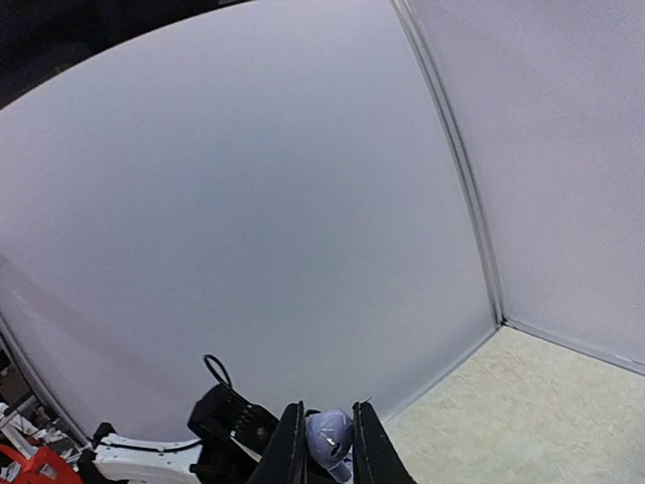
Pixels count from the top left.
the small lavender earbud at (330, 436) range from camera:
8.0 centimeters.
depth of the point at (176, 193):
54.8 centimeters.
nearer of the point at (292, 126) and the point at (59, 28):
The point at (292, 126).
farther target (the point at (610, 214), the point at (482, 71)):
The point at (482, 71).
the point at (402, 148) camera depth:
70.9 centimeters.
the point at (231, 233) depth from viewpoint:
59.2 centimeters.
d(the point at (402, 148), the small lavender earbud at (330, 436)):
69.6 centimeters.
